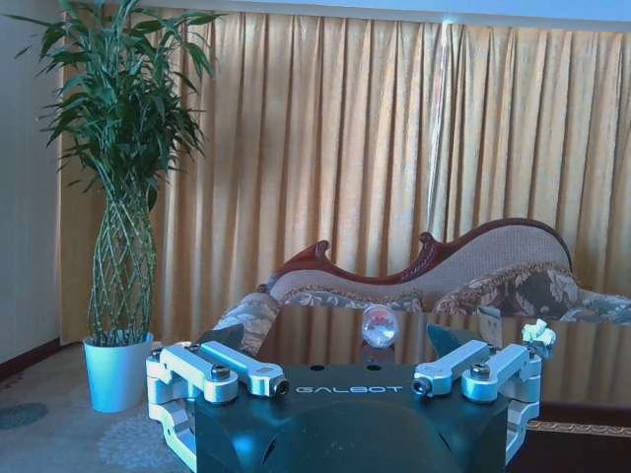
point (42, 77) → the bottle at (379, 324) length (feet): 9.3
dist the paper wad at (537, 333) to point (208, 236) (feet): 7.4
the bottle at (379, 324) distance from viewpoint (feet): 2.1
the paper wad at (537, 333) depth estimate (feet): 2.4
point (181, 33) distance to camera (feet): 8.4
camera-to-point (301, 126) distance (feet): 8.6
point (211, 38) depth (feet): 8.4
